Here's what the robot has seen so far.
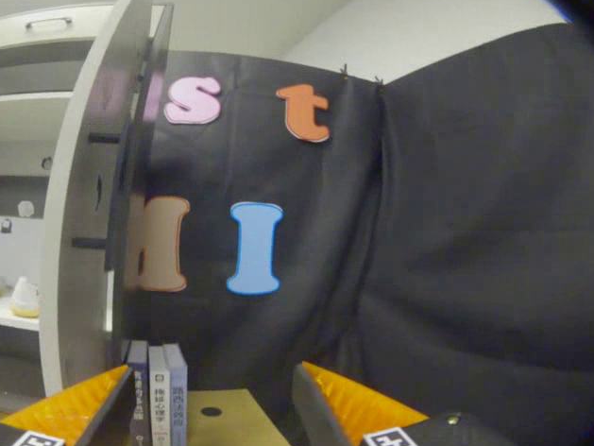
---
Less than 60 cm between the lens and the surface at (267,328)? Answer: no
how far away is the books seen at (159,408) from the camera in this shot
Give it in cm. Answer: 40.2 cm
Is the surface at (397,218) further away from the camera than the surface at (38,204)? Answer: yes
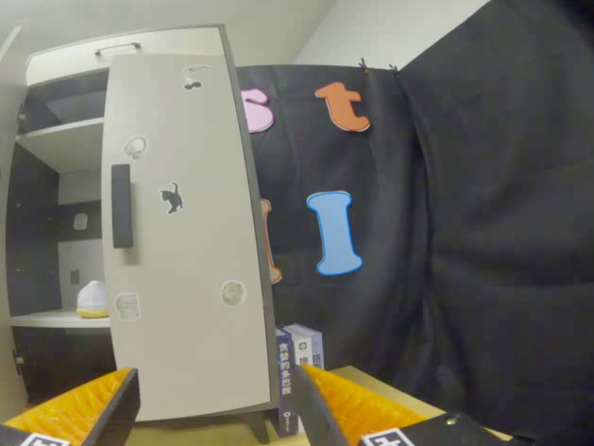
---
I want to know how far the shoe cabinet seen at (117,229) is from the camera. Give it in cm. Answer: 39.0 cm
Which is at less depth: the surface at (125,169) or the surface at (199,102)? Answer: the surface at (125,169)
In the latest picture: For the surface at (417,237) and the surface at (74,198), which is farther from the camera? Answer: the surface at (417,237)
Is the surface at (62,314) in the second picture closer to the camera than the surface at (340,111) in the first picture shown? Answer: yes
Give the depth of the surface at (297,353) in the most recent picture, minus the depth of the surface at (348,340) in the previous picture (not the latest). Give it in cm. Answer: -47.4 cm
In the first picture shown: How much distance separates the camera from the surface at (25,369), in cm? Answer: 40.3 cm
